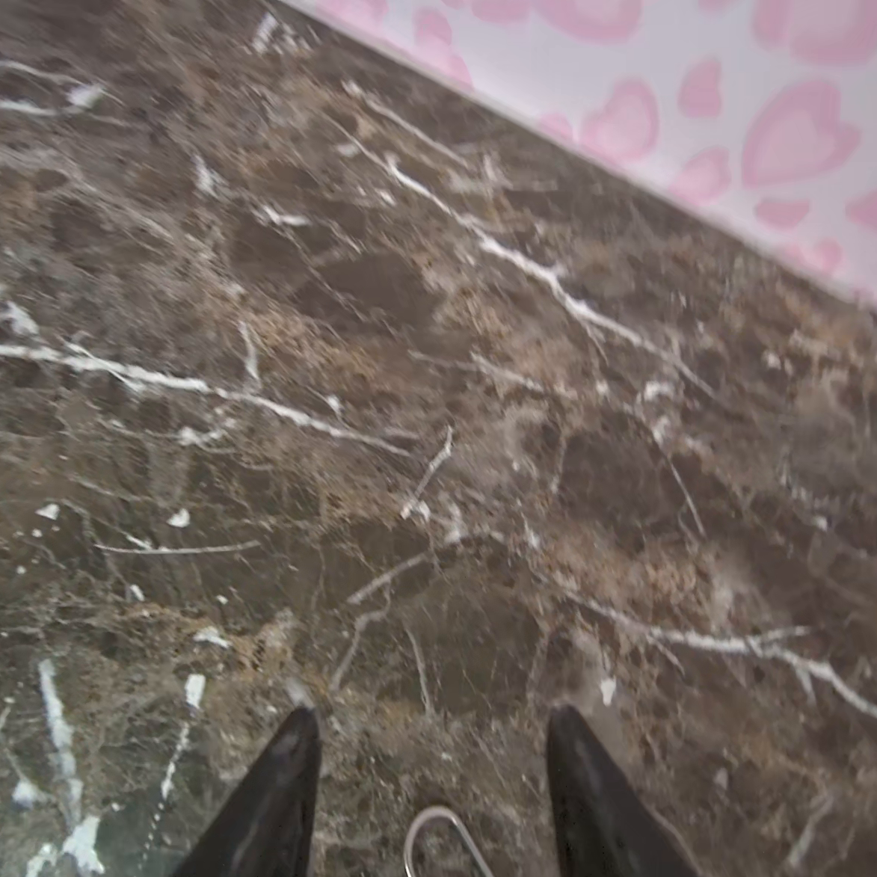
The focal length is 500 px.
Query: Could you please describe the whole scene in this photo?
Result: The photo looks down at a dark brown, marble-patterned surface with white veins, and something white with pink hearts fills the upper right corner. Two dark gripper fingers reach in from the bottom edge. Between them is a thin, silvery, curved loop that is only partly in view.
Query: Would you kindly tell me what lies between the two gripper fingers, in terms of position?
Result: A thin, silvery, curved loop is between the two dark fingers at the bottom of the view.
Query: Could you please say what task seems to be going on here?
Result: Possibly gripping a thin curved object
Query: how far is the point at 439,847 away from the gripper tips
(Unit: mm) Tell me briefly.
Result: About 155 millimetres.
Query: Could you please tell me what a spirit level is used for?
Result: A spirit level is used to check whether a surface is perfectly horizontal or vertical.
